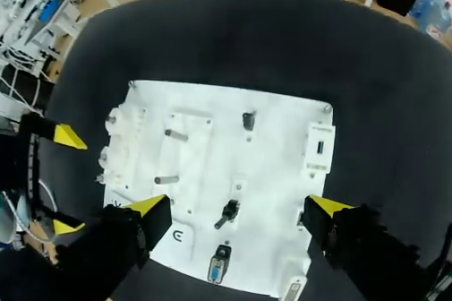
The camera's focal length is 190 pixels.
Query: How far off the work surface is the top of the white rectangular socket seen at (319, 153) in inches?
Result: 1.0
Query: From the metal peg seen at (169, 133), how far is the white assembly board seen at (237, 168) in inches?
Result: 3.3
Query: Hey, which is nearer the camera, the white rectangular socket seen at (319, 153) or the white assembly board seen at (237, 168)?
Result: white rectangular socket
